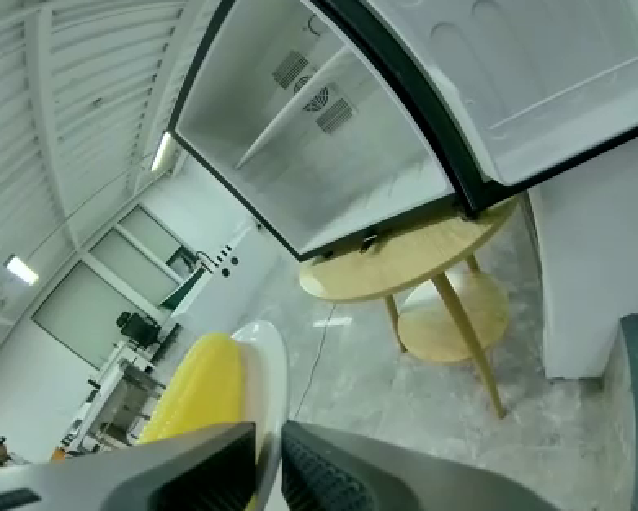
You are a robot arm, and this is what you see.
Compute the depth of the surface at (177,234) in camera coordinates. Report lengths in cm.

467.4 cm

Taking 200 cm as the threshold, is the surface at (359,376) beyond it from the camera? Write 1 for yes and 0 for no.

0

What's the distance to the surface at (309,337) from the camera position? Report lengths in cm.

161.6 cm

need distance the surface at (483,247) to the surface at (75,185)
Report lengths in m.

4.533 m

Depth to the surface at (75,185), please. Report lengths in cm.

252.9 cm

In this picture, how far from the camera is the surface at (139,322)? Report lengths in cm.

398.8 cm

